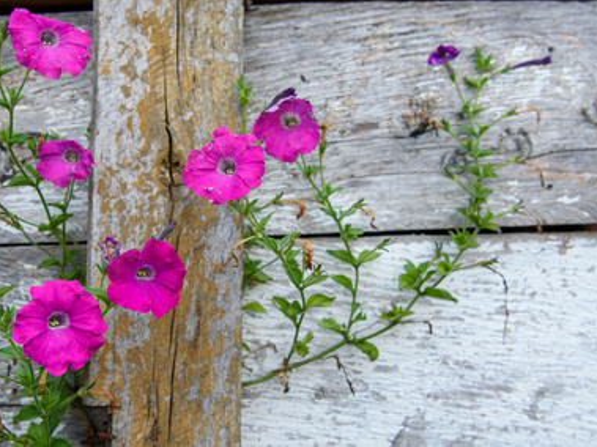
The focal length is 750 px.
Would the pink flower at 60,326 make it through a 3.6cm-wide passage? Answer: no
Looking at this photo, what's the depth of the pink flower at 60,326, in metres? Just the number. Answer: 0.447
